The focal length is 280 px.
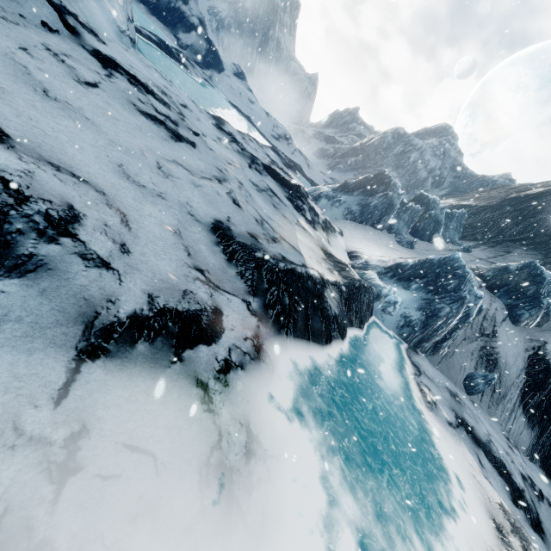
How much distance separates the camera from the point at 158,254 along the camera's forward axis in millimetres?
5711

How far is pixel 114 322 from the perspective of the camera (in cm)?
405

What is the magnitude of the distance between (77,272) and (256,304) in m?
3.97

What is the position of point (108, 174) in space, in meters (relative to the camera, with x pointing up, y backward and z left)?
(2.37, -6.45, 3.90)

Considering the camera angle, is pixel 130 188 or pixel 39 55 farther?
pixel 39 55

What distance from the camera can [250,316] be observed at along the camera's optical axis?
672 centimetres

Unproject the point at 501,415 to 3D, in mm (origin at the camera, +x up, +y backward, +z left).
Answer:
(-8926, -17578, -14420)

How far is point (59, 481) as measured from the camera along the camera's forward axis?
2.79 metres

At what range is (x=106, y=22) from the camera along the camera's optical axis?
1405 centimetres

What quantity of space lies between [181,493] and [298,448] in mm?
2596

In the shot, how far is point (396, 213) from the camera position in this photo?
30.7 m

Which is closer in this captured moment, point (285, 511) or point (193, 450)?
point (193, 450)

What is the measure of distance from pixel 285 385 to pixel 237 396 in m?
1.71

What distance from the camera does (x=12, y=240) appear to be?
3703 millimetres

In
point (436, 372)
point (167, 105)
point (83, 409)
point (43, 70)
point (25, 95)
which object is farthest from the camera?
point (436, 372)

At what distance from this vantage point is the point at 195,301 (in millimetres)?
5391

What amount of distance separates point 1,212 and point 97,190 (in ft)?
6.87

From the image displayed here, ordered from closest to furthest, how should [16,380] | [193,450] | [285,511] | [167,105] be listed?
[16,380]
[193,450]
[285,511]
[167,105]

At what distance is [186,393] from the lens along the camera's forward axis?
4320 mm

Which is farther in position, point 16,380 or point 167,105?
point 167,105

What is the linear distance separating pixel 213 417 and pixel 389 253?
76.6 ft

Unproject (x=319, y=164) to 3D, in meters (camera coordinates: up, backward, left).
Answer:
(28.21, -70.25, -11.31)

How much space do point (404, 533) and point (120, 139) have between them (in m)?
12.2
